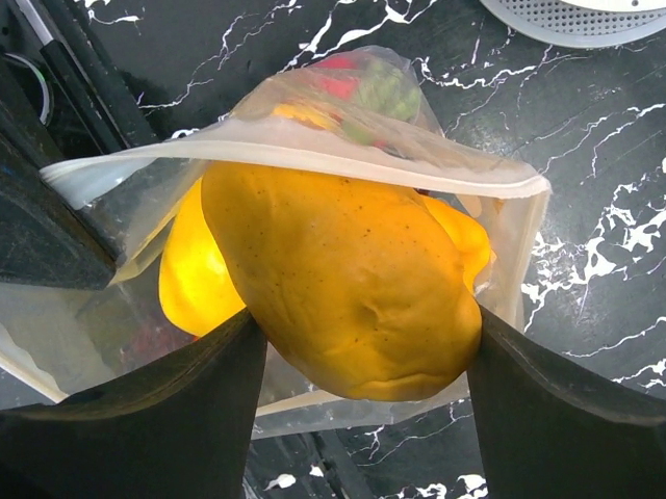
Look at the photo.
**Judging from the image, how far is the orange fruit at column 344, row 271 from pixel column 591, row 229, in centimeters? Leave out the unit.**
27.0

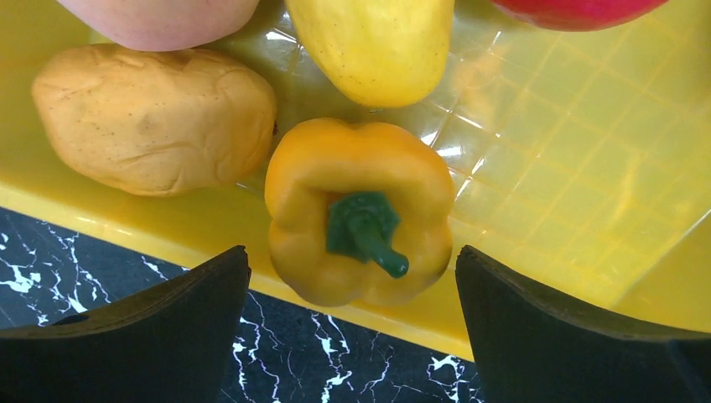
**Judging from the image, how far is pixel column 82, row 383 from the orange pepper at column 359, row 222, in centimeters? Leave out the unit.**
8.3

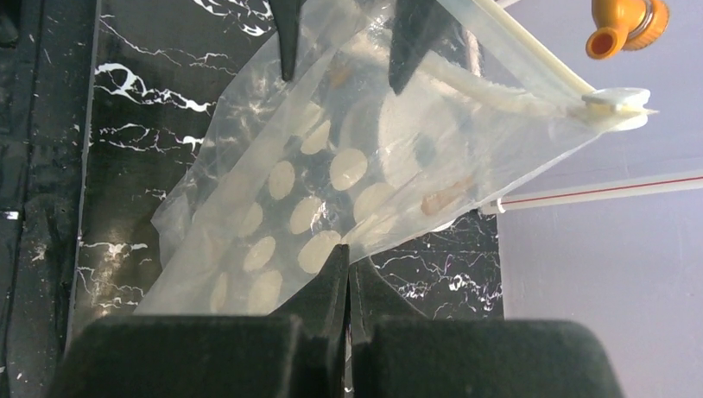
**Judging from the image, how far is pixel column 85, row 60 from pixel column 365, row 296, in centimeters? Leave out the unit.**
31.0

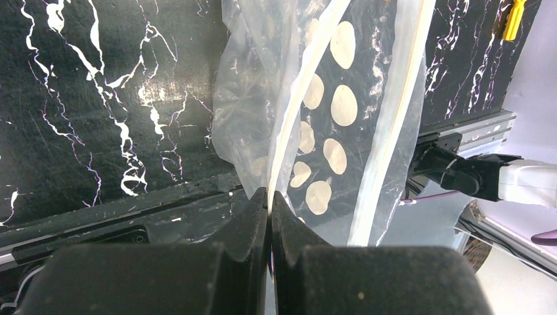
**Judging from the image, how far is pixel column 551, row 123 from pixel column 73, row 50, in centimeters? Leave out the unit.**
83.6

